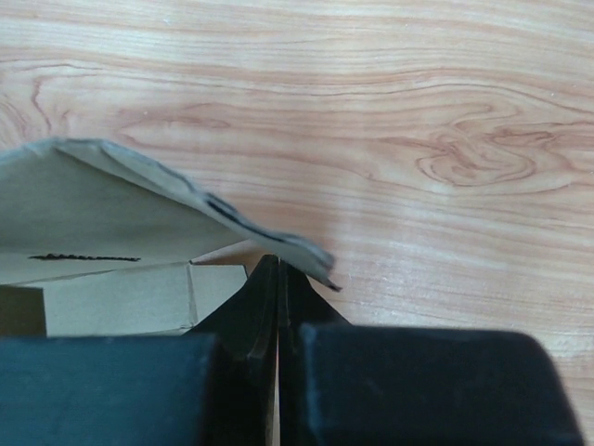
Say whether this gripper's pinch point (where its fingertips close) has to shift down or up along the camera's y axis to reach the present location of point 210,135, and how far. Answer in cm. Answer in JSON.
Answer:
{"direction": "up", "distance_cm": 5.4}

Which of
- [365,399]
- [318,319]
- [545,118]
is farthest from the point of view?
[545,118]

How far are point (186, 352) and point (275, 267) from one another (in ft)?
0.326

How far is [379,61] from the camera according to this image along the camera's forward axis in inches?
6.44

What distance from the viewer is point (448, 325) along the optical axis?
0.167 metres

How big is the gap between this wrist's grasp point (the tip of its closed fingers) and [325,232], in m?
0.034

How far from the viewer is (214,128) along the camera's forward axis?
0.167 meters

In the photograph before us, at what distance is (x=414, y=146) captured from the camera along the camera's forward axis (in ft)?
0.539

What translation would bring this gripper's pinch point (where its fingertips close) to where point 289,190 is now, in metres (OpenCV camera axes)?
(0.010, -0.031, 0.018)

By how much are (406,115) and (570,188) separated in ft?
0.233

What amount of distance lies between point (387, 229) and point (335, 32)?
0.084 meters

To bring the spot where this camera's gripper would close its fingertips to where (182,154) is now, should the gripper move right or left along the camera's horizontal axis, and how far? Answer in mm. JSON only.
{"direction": "left", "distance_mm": 36}

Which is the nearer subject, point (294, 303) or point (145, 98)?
point (294, 303)

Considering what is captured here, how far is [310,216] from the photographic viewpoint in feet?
0.547

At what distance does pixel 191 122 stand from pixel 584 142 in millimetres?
159

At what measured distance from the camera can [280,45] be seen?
0.540ft

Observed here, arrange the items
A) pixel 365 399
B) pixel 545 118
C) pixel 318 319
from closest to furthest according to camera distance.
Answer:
pixel 365 399, pixel 318 319, pixel 545 118

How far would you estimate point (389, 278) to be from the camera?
16.7 cm

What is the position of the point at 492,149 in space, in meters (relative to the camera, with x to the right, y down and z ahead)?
(0.079, -0.030, 0.163)

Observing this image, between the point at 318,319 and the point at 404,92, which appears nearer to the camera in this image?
the point at 318,319

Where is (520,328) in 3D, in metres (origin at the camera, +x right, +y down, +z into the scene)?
(0.091, 0.043, 0.166)

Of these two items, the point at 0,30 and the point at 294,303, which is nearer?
the point at 294,303

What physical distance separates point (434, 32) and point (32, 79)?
0.173 m

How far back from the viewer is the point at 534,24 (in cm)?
16.1

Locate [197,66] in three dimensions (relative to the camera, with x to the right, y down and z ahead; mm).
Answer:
(-42, -66, 166)

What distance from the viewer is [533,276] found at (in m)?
0.165

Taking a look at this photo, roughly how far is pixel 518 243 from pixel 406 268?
0.045 metres
